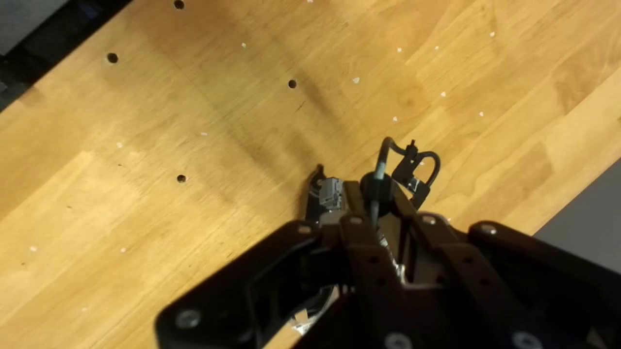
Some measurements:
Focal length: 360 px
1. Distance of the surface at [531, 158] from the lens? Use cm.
About 52.4 centimetres
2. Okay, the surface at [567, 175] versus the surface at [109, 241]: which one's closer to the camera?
The surface at [109, 241]
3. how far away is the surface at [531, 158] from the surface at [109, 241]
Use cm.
About 57.0 centimetres
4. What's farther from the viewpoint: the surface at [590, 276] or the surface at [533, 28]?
The surface at [533, 28]
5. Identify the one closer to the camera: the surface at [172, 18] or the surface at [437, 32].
The surface at [172, 18]
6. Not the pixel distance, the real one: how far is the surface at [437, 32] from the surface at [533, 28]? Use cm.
About 14.2 centimetres
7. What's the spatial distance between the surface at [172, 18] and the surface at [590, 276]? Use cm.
About 37.5 centimetres
